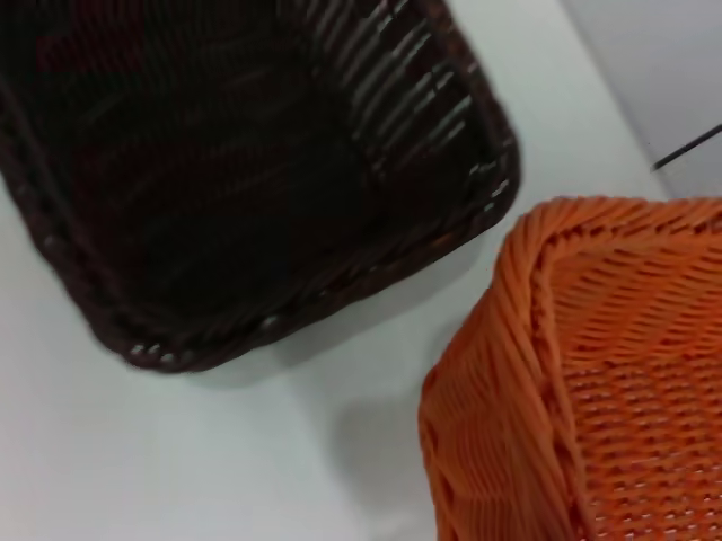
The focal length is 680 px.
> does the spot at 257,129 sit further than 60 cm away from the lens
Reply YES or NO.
NO
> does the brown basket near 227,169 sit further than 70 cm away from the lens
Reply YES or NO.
NO
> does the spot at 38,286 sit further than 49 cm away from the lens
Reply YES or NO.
NO
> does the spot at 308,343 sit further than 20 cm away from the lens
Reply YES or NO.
YES
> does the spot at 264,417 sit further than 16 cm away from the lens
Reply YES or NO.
YES
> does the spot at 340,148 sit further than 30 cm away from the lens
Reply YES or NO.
YES
